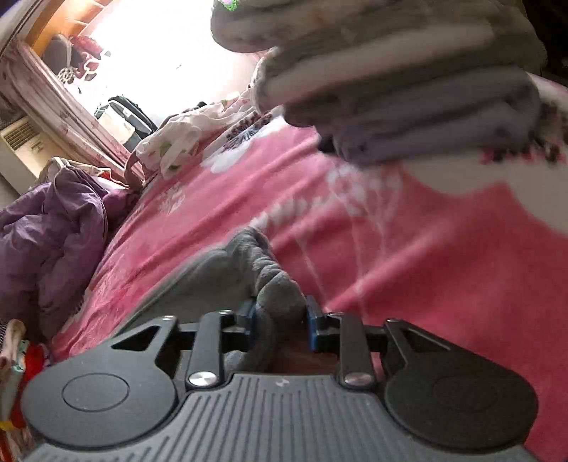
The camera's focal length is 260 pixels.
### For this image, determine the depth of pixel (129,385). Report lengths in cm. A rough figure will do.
~5 cm

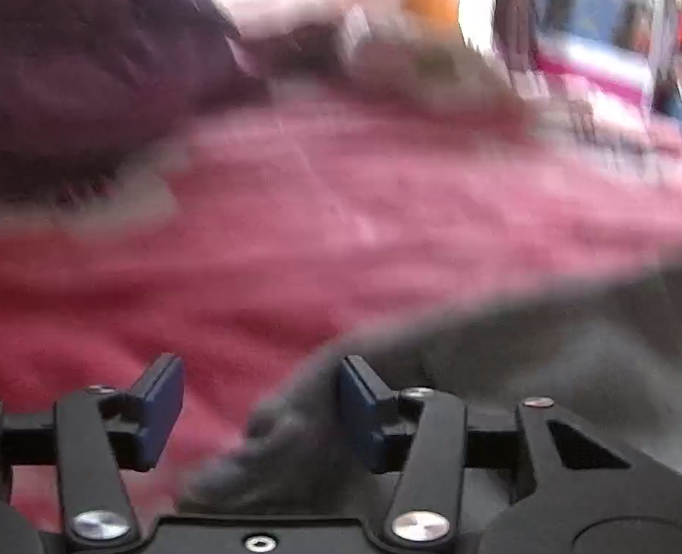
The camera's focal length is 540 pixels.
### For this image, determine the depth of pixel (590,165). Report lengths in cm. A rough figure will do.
~51 cm

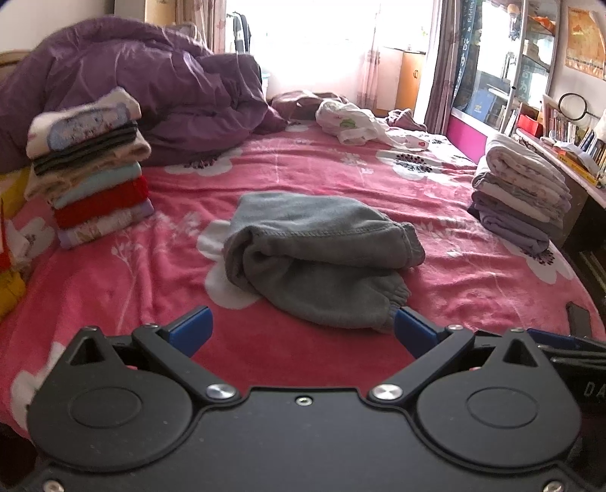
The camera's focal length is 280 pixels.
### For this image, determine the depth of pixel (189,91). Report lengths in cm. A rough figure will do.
~62 cm

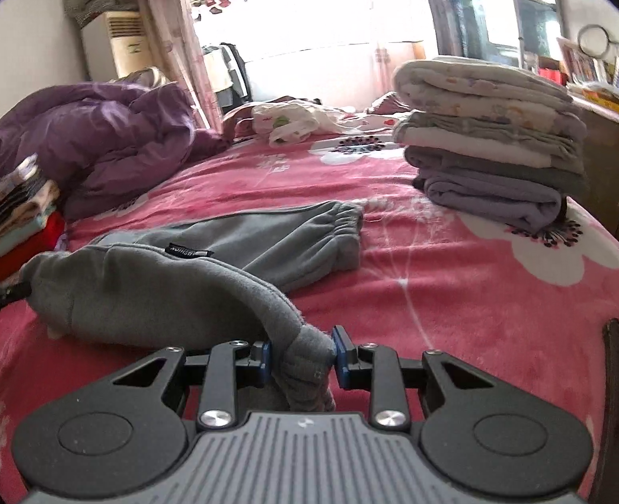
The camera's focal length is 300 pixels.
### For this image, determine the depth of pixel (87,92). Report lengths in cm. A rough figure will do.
~68 cm

